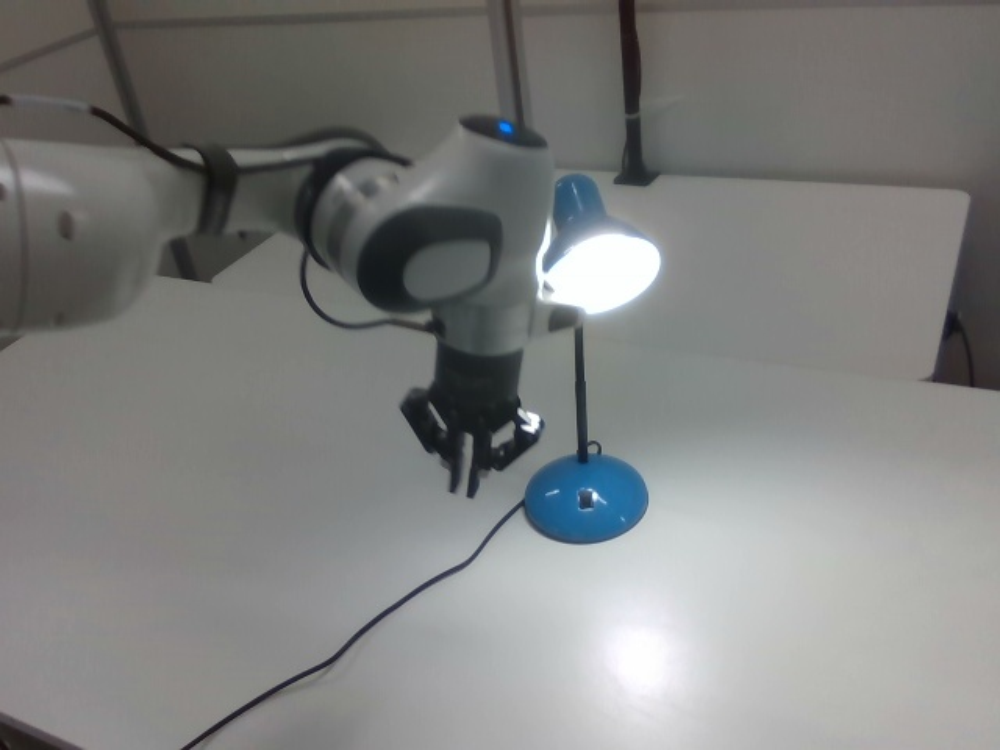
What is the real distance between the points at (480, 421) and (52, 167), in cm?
41.8
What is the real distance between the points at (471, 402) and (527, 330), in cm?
8.0
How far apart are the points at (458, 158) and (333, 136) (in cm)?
11.4
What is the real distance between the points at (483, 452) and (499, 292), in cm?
17.7
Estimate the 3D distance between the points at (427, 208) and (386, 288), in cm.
6.1
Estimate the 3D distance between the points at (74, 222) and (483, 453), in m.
0.433
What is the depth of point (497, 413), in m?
0.828
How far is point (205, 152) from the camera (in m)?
0.656
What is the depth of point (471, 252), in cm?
66.8
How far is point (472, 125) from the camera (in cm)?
67.9
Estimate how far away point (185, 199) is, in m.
0.646
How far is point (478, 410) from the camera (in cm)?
83.1
